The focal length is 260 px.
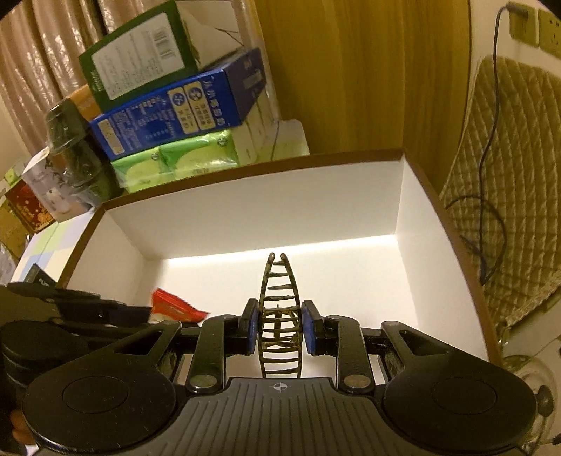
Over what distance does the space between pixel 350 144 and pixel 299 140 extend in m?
0.20

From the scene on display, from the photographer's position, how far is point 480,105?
37.9cm

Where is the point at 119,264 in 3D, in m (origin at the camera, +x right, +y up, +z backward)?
(-0.203, -0.027, -0.289)

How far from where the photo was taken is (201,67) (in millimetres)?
296

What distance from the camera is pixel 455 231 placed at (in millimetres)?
145

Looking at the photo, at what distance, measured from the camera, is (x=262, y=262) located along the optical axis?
307mm

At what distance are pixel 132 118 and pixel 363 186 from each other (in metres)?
0.37

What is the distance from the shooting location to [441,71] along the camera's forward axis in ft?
1.45

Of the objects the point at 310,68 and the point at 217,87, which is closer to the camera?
the point at 217,87

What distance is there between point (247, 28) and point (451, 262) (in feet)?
1.80

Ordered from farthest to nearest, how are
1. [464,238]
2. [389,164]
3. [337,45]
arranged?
[464,238] > [337,45] > [389,164]

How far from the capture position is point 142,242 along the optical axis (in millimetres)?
318

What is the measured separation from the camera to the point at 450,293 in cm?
14.9

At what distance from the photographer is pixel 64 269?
204 mm

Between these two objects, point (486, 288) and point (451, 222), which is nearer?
point (451, 222)

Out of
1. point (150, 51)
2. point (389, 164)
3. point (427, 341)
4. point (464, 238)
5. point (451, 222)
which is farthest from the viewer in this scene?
point (464, 238)

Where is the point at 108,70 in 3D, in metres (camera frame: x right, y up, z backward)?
(-0.264, 0.268, -0.276)

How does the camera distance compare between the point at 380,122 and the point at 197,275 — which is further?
the point at 380,122

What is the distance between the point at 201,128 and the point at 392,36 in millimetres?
451

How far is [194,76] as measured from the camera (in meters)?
0.29

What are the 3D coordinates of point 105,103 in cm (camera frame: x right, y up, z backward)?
(-29.1, 23.4, -32.3)

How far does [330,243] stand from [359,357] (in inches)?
9.43

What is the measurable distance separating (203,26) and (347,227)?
362 mm
